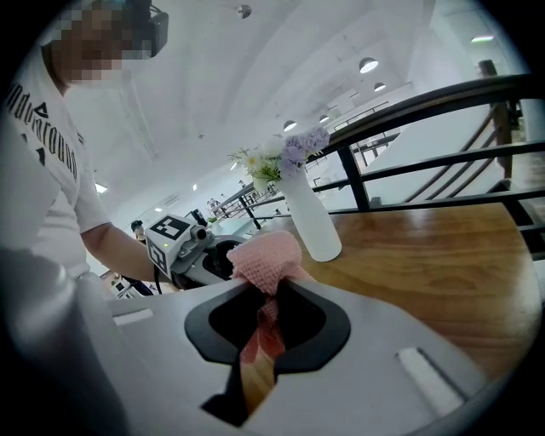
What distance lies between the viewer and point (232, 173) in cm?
557.2

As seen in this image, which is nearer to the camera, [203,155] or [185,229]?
[185,229]

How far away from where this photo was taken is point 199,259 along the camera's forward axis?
170 mm

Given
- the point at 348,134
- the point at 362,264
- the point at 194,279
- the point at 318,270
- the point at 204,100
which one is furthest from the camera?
the point at 204,100

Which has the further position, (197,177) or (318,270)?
(197,177)

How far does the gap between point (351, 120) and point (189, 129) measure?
24.156 feet

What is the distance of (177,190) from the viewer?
366.1cm

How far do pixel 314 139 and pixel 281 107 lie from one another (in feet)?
20.076

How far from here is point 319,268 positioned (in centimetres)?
31.9

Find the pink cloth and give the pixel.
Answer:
(267, 255)

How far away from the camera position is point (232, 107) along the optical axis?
3.430 m

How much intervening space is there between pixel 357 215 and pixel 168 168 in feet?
16.107

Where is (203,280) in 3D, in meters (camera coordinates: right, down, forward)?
(-0.088, 0.086, 0.140)

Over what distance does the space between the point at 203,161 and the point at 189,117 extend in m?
1.521

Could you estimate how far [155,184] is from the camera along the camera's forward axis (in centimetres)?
318.5

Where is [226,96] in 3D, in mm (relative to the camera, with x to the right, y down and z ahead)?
(-1341, -3291, 2790)

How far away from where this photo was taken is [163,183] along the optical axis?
3327 mm

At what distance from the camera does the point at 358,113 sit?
465.6 centimetres
